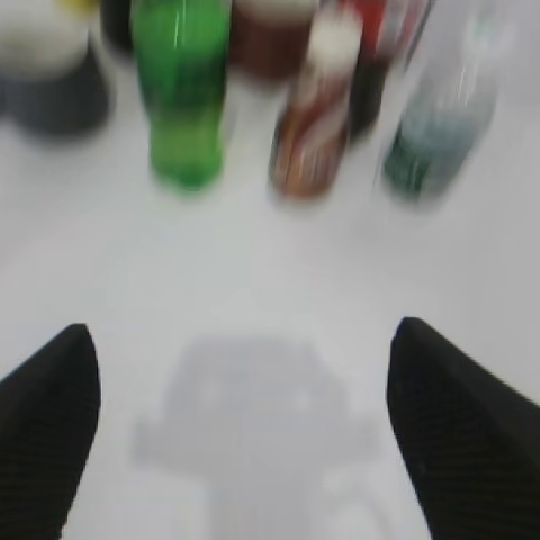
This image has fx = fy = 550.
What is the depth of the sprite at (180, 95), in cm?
37.6
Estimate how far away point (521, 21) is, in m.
0.593
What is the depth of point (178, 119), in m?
0.382
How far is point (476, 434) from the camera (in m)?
0.082
